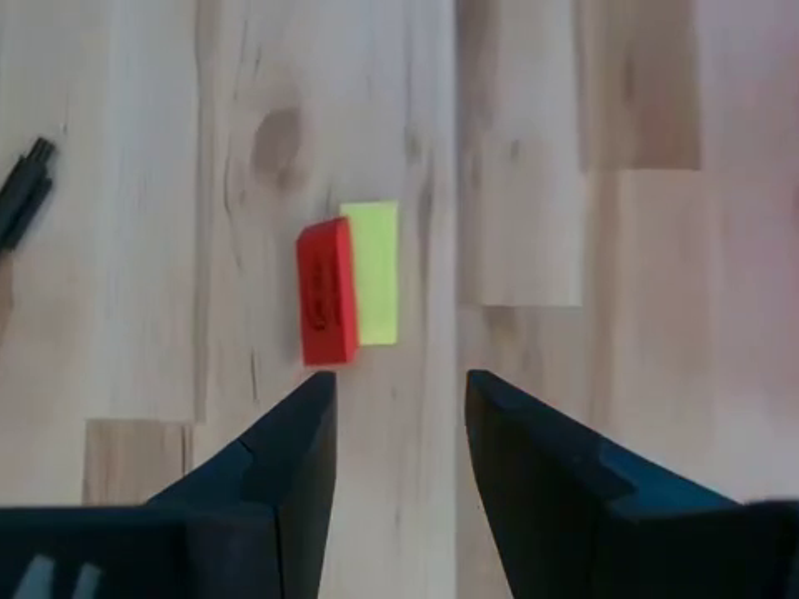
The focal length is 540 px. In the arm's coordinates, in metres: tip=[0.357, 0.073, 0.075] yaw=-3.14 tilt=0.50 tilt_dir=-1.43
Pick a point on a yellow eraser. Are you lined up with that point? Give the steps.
Yellow eraser: at (373, 215)
Where the gripper would land: (404, 386)
Offset right in the picture ~ -0.011 m
Offset up in the picture ~ 0.060 m
Picture right, in the arm's axes = (cos(yaw), sin(yaw)) = (cos(-3.14), sin(-3.14)) = (-1.000, -0.002)
Picture up, in the arm's axes = (-sin(yaw), cos(yaw)) = (0.002, -1.000)
Move = offset right * picture right + offset up * picture up = -0.011 * (-1.000, -0.002) + 0.060 * (0.002, -1.000) = (0.011, -0.060) m
New position = tip + move = (0.357, 0.073) + (0.011, -0.060) = (0.368, 0.013) m
Distance to move = sqrt(0.011**2 + (-0.060)**2) = 0.061 m
Lined up (within 0.02 m)? 0.061 >= 0.02, so no
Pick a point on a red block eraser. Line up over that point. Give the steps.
Red block eraser: at (325, 252)
Where the gripper would land: (404, 386)
Offset right in the picture ~ -0.027 m
Offset up in the picture ~ 0.045 m
Picture right, in the arm's axes = (cos(yaw), sin(yaw)) = (cos(-3.14), sin(-3.14)) = (-1.000, -0.002)
Picture up, in the arm's axes = (-sin(yaw), cos(yaw)) = (0.002, -1.000)
Move = offset right * picture right + offset up * picture up = -0.027 * (-1.000, -0.002) + 0.045 * (0.002, -1.000) = (0.027, -0.045) m
New position = tip + move = (0.357, 0.073) + (0.027, -0.045) = (0.384, 0.028) m
Distance to move = sqrt(0.027**2 + (-0.045)**2) = 0.052 m
Lined up already (within 0.02 m)? 0.052 >= 0.02, so no
